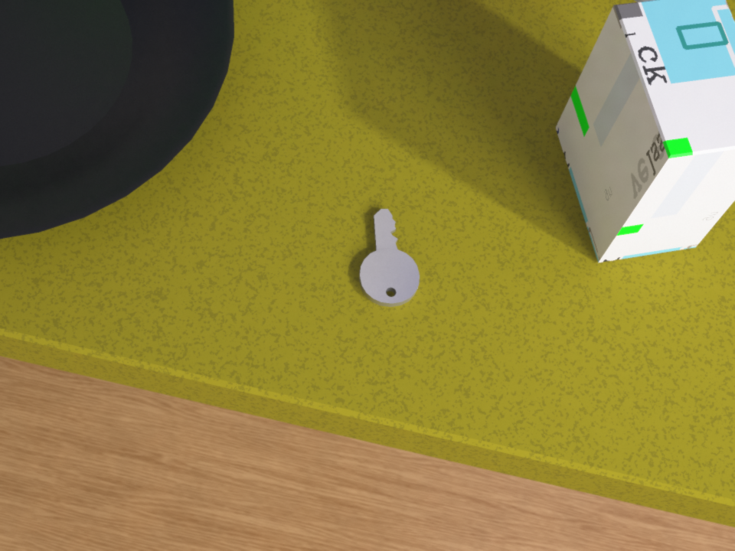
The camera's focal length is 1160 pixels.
further back: the box near column 654, row 127 or the spot at pixel column 697, row 242: The spot at pixel column 697, row 242.
further back: the spot at pixel column 564, row 56 or the spot at pixel column 648, row 140: The spot at pixel column 564, row 56.
direct distance the box near column 654, row 127–the spot at pixel column 14, row 161: 246 mm.
depth of the spot at pixel column 14, row 161: 460 mm.
deeper object, the spot at pixel column 254, row 40 vs the spot at pixel column 701, row 70: The spot at pixel column 254, row 40.
the key near column 388, row 267 range from camera: 458 mm.
the spot at pixel column 564, row 56 / the key near column 388, row 267 distance: 134 mm.
